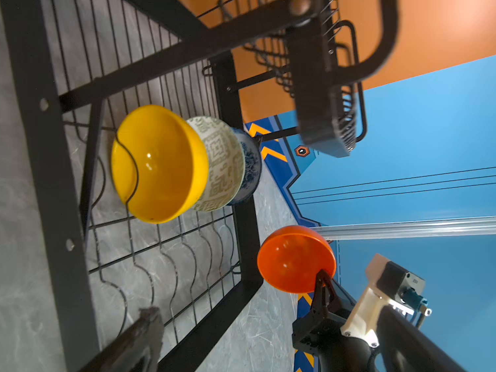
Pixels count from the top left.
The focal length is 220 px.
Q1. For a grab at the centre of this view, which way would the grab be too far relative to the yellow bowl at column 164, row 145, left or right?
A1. Right.

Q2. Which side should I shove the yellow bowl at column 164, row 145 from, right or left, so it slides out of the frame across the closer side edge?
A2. Right.

